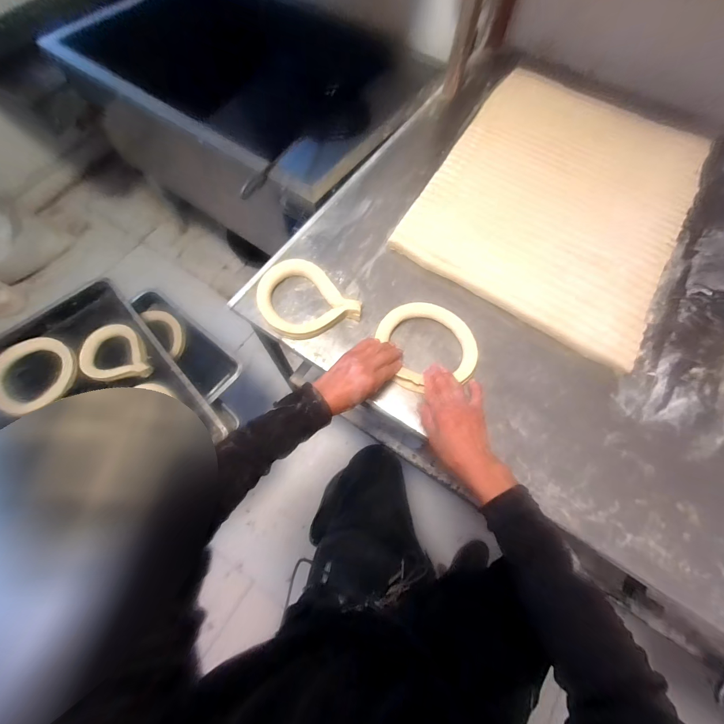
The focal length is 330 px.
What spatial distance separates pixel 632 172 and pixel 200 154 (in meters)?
1.158

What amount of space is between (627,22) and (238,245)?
1.470 metres

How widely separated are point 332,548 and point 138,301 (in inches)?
32.51

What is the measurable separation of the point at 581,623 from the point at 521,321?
429 mm

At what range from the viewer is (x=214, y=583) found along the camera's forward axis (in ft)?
3.712

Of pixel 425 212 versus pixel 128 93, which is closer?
pixel 425 212

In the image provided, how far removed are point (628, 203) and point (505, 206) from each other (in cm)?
24.3

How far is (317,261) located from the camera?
62.9 cm

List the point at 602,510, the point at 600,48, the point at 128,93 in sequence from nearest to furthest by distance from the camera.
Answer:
the point at 602,510
the point at 600,48
the point at 128,93

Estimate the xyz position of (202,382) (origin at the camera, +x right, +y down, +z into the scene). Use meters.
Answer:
(-0.448, 0.057, 0.912)

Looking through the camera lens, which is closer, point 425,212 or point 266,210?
point 425,212

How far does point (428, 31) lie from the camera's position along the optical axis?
1.034 m

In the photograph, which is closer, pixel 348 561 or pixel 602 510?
pixel 602 510

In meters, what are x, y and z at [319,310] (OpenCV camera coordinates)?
(-0.077, -0.093, 0.591)

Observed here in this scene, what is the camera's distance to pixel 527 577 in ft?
1.226

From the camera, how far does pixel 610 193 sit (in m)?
0.685

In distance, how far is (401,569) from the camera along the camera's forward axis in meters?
0.621

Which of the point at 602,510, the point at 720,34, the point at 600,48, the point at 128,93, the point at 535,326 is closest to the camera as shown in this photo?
the point at 602,510

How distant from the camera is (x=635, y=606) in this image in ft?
2.364

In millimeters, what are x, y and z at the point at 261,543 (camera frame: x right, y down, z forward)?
(-351, 633, 1136)

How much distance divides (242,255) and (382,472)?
50.49 inches

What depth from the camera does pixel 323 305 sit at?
23.54 inches

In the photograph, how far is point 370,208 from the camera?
2.241ft
